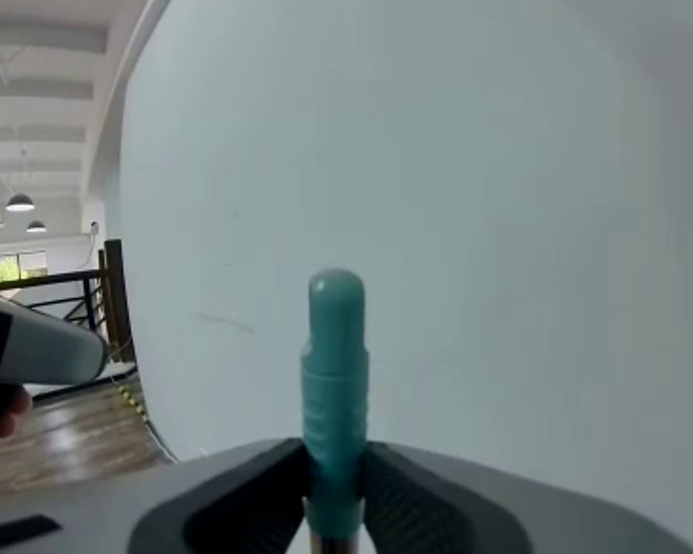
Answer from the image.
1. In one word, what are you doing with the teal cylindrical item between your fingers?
Holding
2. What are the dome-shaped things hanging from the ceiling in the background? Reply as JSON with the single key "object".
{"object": "pendant lamps"}
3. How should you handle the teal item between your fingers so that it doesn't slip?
Keep a steady, gentle grip around its middle and move it smoothly.
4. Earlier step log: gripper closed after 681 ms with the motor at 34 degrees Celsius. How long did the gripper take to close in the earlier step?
The gripper took 681 ms to close.
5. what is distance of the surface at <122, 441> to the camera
158.4 cm
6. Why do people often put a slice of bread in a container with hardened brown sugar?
To soften the sugar with moisture
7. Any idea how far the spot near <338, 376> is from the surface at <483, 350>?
19.7 cm
